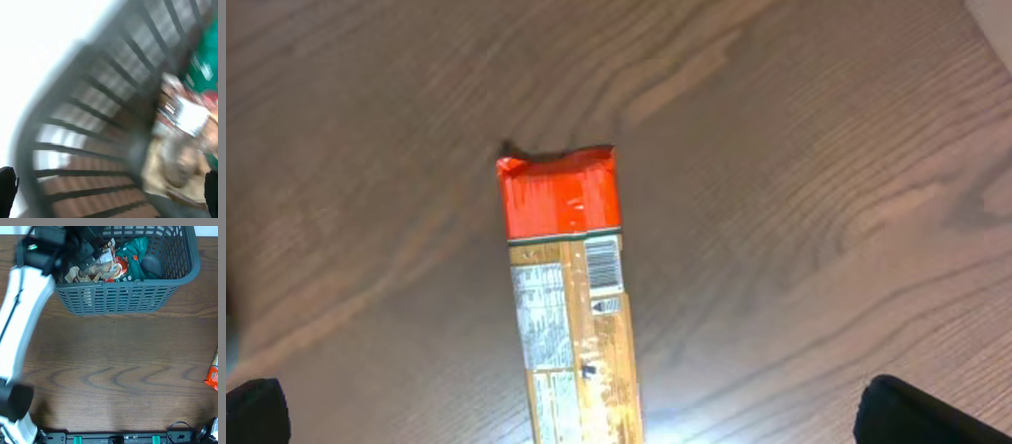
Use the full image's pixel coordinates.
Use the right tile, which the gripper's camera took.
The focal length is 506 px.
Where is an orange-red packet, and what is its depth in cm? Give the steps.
Pixel: (571, 333)
Opposite edges: (522, 341), (631, 329)
Size in pixels = √((631 − 522)² + (341 − 329)²) = 110 px
Actual size ≈ 8.6 cm
Depth = focal length × actual size ÷ size in pixels = 506 × 8.6 ÷ 110 = 39.6 cm
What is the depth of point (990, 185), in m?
0.40
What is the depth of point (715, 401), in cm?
41.4
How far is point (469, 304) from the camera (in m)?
0.42
